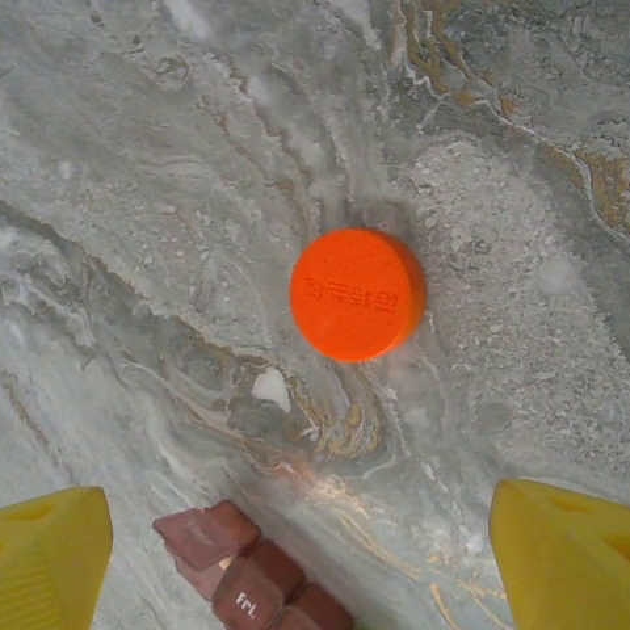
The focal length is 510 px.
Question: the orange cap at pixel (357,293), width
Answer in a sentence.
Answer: The physical width of the orange cap at pixel (357,293) comes out to 5.3 cm.

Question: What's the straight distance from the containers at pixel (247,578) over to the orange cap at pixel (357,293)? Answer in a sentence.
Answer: The distance from the containers at pixel (247,578) to the orange cap at pixel (357,293) is 14.0 cm.

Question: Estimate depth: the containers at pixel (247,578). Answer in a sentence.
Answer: In camera coordinates, the containers at pixel (247,578) have a depth of 23.0 cm.

